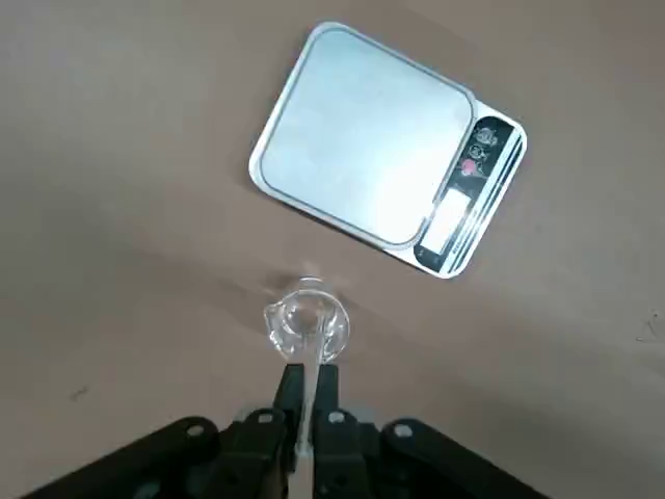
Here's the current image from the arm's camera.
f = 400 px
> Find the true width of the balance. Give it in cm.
About 20.1 cm.
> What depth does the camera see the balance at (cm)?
About 32.3 cm.
